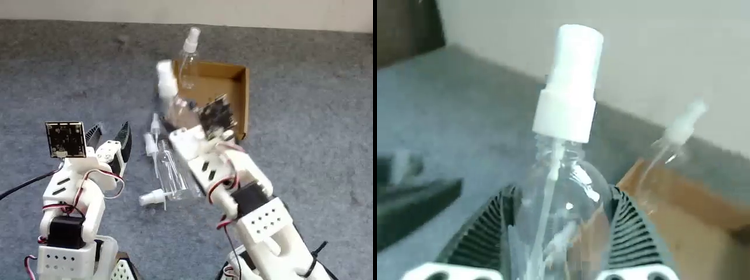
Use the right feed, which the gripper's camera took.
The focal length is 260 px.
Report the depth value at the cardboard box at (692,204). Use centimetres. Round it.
32 cm
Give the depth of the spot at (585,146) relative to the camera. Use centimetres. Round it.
41 cm
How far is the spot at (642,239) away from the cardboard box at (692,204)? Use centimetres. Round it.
26 cm
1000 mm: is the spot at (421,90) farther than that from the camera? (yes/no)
no
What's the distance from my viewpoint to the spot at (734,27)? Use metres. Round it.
0.32 m
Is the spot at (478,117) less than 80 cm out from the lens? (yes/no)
yes
